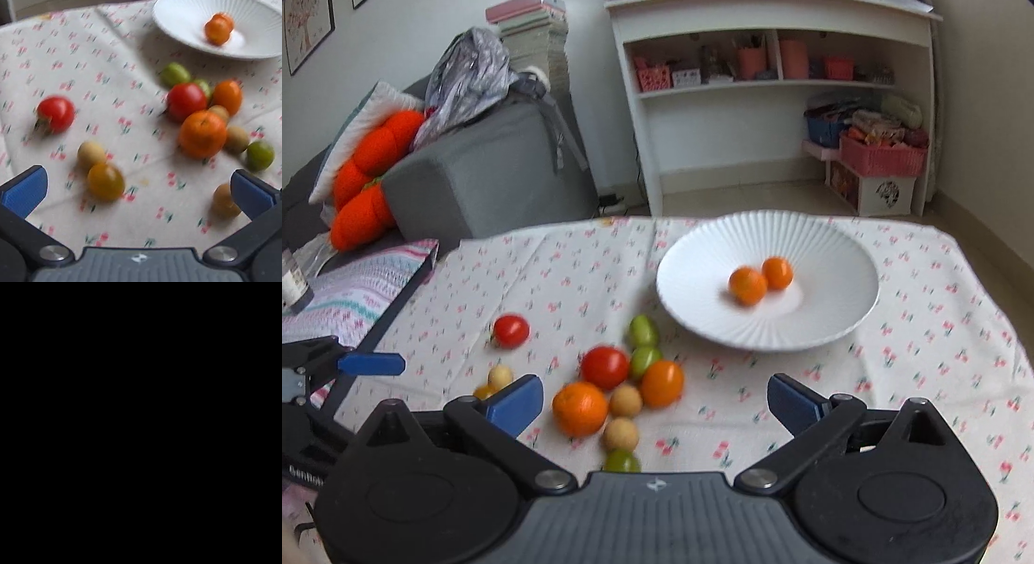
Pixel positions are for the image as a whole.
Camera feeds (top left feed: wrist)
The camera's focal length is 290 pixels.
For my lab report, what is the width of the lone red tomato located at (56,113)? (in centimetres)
~3.7 cm
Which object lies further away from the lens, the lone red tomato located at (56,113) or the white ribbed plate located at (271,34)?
the white ribbed plate
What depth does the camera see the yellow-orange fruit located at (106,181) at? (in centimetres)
~21.4 cm
